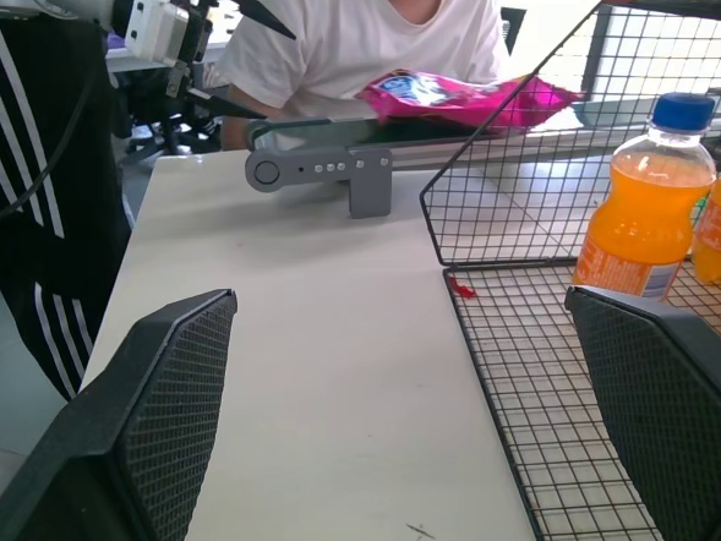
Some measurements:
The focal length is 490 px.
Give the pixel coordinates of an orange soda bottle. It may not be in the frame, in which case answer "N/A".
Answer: (642, 205)
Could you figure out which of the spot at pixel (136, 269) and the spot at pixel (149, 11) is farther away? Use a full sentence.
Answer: Looking at the spot at pixel (136, 269) and the spot at pixel (149, 11), the one further back is the spot at pixel (136, 269).
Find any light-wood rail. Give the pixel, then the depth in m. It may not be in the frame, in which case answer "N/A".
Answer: N/A
